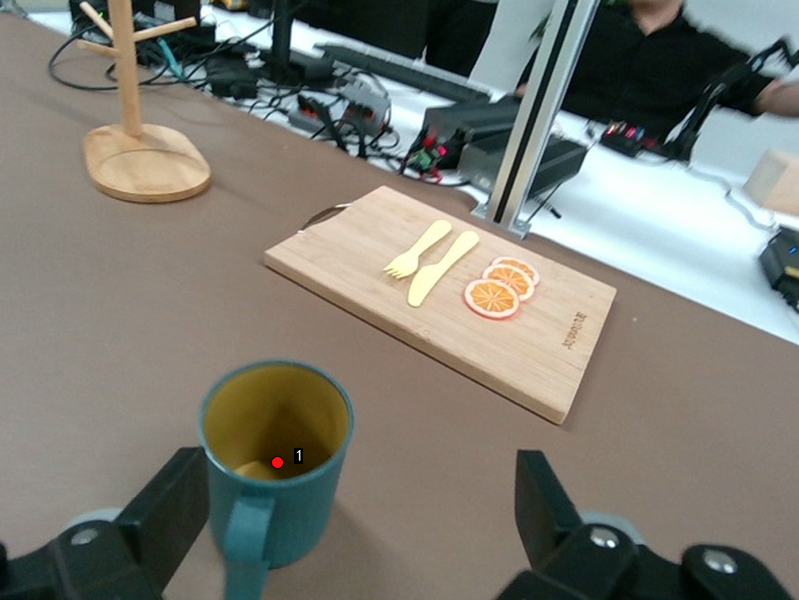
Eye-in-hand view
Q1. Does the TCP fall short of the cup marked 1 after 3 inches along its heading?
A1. yes

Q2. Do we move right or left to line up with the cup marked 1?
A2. left

